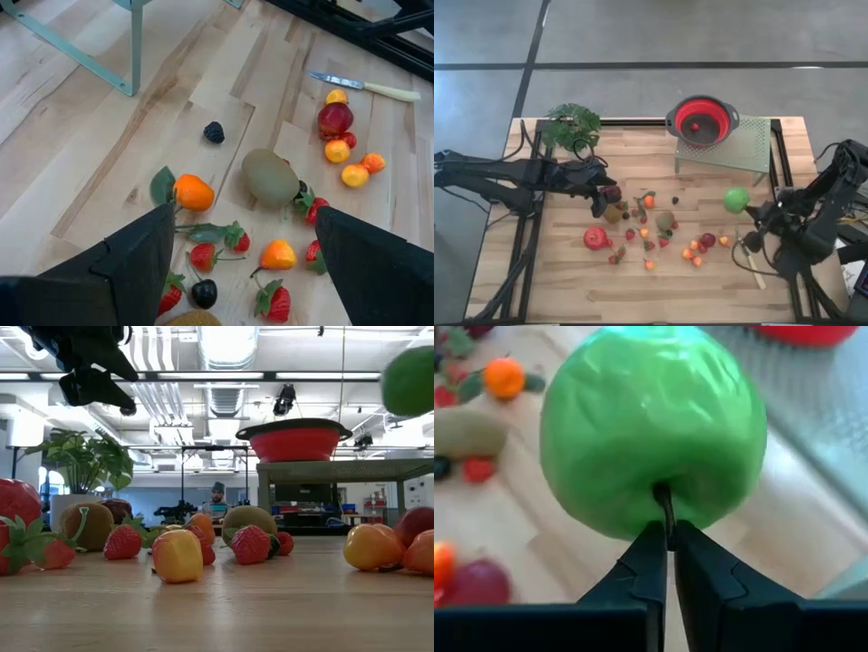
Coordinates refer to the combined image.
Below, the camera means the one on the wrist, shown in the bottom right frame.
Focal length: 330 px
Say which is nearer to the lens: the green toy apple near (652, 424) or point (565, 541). The green toy apple near (652, 424)
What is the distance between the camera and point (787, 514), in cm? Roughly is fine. 36 centimeters
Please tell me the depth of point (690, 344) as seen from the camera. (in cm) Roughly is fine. 11 centimeters
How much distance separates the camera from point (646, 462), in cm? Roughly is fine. 10 centimeters
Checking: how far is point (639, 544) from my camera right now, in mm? 86 millimeters
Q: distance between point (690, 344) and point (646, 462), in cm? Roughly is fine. 4 centimeters
